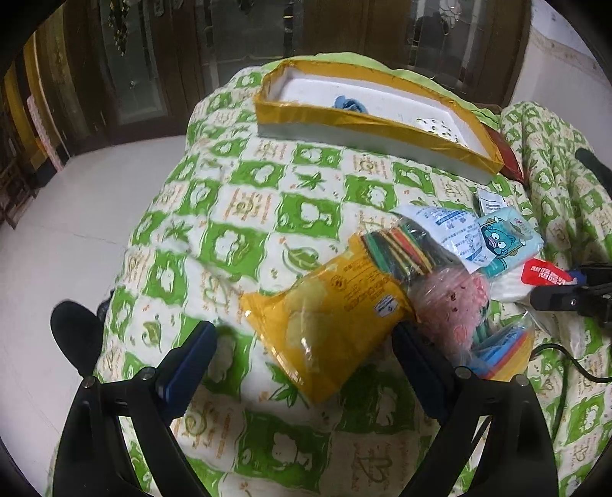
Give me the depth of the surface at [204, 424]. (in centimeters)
roughly 9.0 cm
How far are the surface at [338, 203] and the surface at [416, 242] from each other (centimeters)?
roughly 6.6 cm
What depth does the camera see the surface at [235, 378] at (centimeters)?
roughly 10.7 cm
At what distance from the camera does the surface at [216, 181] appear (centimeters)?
roughly 18.1 cm
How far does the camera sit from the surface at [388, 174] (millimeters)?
roughly 202 mm
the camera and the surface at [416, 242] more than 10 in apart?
no
